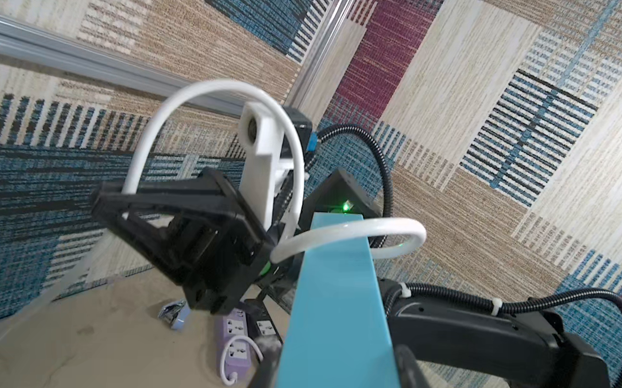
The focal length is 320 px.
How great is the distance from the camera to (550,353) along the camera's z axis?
310 mm

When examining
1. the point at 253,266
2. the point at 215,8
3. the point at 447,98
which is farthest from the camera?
the point at 447,98

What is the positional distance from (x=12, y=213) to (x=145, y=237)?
370mm

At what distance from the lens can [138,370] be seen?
527mm

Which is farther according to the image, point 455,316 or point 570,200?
point 570,200

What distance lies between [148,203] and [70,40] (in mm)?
285

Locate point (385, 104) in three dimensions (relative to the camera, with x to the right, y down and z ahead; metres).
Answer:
(0.175, -0.198, 0.737)

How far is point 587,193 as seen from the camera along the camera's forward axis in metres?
0.581

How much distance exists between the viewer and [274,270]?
24.4 cm

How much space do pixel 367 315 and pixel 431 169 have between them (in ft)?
2.101

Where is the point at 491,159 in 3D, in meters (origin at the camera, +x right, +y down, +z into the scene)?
(0.381, -0.069, 0.646)

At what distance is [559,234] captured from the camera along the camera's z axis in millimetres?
606

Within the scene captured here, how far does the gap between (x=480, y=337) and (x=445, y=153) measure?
0.450m

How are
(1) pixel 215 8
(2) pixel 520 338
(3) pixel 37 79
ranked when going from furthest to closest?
(1) pixel 215 8 → (3) pixel 37 79 → (2) pixel 520 338

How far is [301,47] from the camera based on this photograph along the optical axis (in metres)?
0.741

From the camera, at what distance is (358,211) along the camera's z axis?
284 millimetres

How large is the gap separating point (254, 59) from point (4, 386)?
570 millimetres

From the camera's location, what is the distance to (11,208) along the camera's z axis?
44.5cm

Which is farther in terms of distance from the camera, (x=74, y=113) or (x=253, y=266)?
(x=74, y=113)

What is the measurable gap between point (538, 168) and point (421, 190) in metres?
0.234

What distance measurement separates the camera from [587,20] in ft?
1.828

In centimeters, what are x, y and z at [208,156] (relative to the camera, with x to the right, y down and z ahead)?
(-21.3, -7.5, 70.3)

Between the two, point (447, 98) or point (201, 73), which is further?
point (447, 98)
